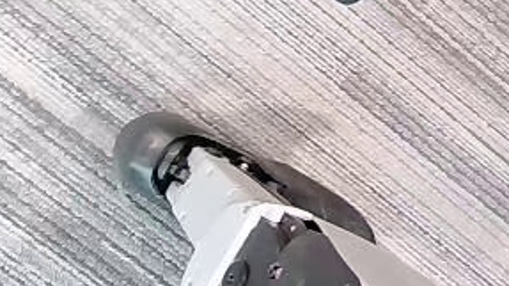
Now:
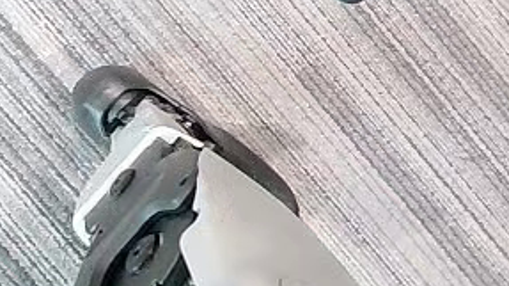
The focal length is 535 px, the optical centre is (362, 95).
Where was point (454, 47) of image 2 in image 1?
[505, 22]
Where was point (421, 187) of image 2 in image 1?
[498, 183]
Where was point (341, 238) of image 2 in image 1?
[426, 255]
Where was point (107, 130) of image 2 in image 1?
[160, 188]
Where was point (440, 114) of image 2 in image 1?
[504, 99]
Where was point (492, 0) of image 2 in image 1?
out of view
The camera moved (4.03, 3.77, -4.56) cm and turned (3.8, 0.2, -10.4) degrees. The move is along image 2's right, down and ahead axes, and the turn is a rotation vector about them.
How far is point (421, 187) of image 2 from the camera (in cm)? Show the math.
Same point in image 1: (498, 183)
Lens distortion: small
Without the rotation = (498, 183) rotated by (-3.8, -0.2, 10.4) degrees = (476, 243)
Parallax in y = 243 − 187 = 56 px
Pixels from centre = 243 − 95 = 148 px
Depth = (focal length × move down − pixels from centre × move ahead) / parallax = (535 × 3.77 − 148 × (-4.56)) / 56 = (2016.95 − (-674.88)) / 56 = 2691.83 / 56 = 48.1 cm
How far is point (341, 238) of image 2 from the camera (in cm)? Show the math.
Same point in image 1: (426, 255)
Lens distortion: small
Without the rotation = (426, 255) rotated by (-3.8, -0.2, 10.4) degrees = (392, 303)
Parallax in y = 303 − 238 = 65 px
Pixels from centre = 303 − 95 = 208 px
Depth = (focal length × move down − pixels from centre × move ahead) / parallax = (535 × 3.77 − 208 × (-4.56)) / 65 = (2016.95 − (-948.48)) / 65 = 2965.43 / 65 = 45.6 cm
